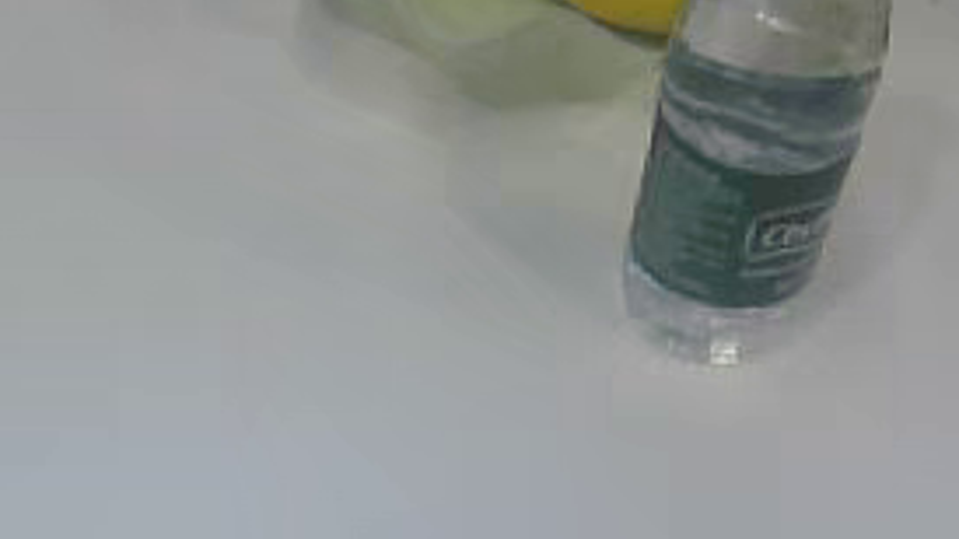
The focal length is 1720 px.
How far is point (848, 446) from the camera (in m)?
0.53
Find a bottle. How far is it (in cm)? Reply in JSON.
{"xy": [782, 29], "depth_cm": 46.1}
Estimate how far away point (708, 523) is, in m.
0.51
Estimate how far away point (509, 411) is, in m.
0.53
